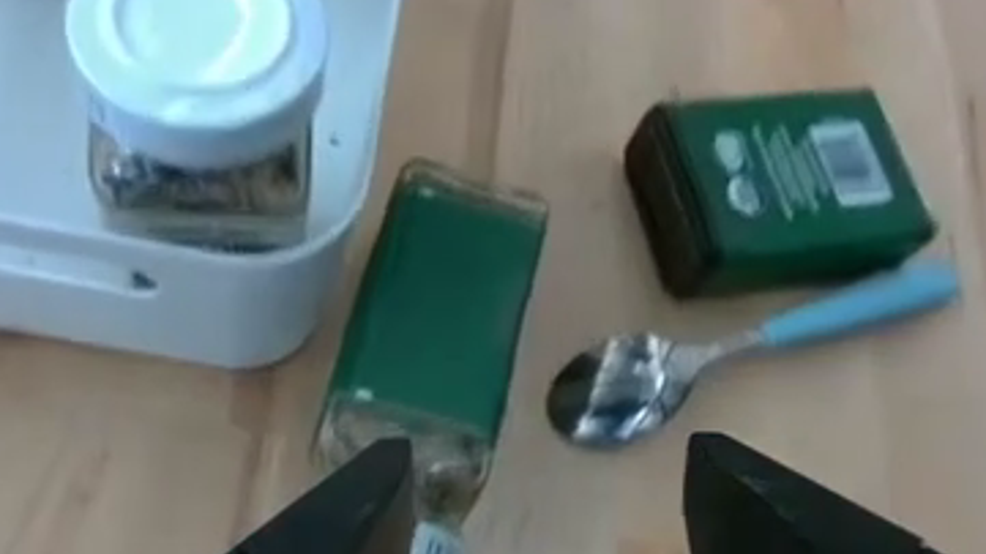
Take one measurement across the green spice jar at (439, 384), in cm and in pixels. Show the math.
Actual size ≈ 4.1 cm
Edge pixels: (336, 358), (505, 401)
Size in the image = √((505 - 336)² + (401 - 358)²) = 174 px
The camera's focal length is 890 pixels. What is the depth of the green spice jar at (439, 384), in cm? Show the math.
Depth = focal length · actual size / size in the image = 890 · 4.1 / 174 = 21.0 cm
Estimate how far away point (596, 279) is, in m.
0.278
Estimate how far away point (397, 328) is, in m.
0.212
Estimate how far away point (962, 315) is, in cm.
30.1
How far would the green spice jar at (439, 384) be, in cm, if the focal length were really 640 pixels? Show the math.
Depth = focal length · actual size / size in the image = 640 · 4.1 / 174 = 15.1 cm
